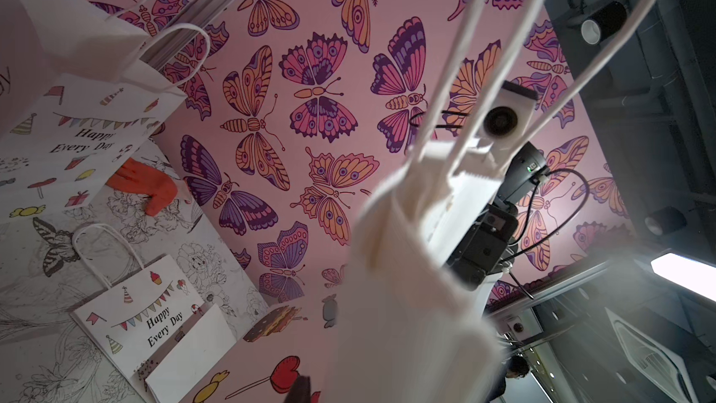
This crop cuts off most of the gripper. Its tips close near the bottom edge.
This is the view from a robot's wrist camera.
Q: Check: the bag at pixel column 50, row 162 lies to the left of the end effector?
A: yep
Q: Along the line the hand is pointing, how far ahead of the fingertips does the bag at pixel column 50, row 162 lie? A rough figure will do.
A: 27 cm
